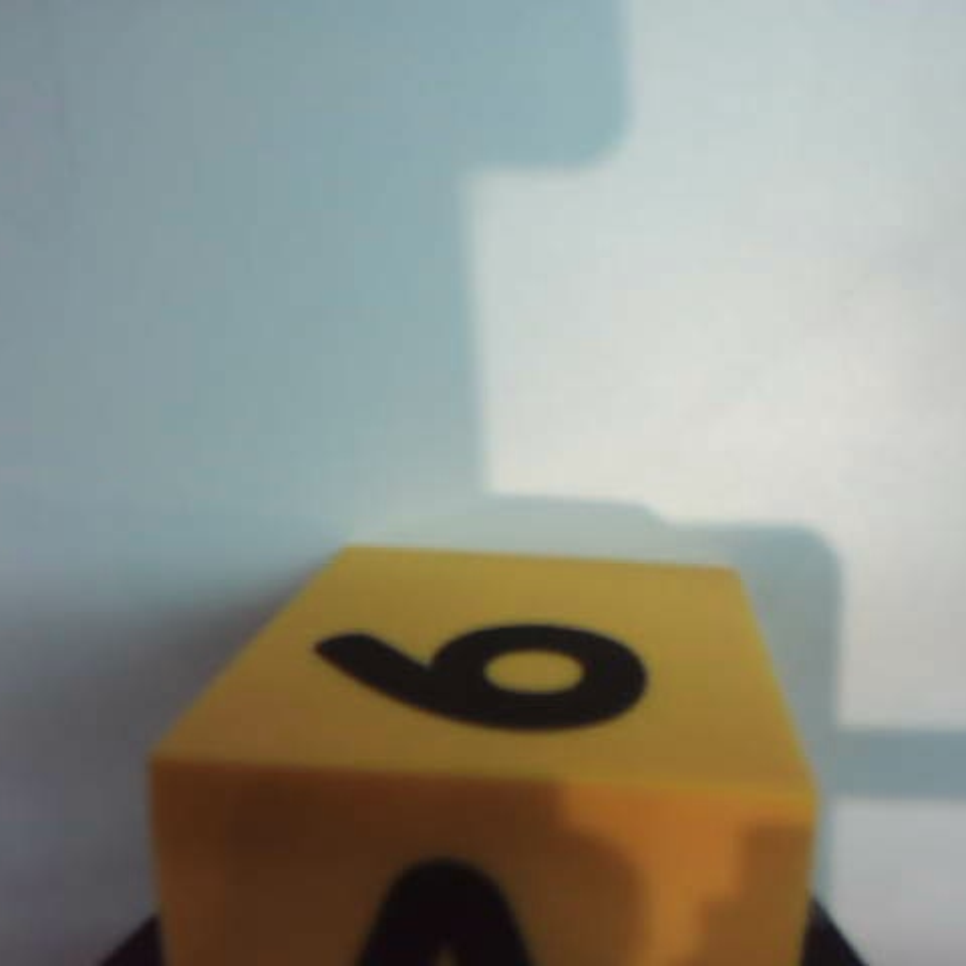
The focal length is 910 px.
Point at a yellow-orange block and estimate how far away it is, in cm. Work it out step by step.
Position in the image: (473, 759)
Edge pixels: (153, 756), (801, 756)
Size in pixels = 801 - 153 = 648 px
True size ≈ 5.0 cm
Distance = focal length * true size / size in pixels = 910 * 5.0 / 648 = 7.0 cm
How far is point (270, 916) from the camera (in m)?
0.071
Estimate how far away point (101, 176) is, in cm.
10.6
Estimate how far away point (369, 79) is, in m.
0.103
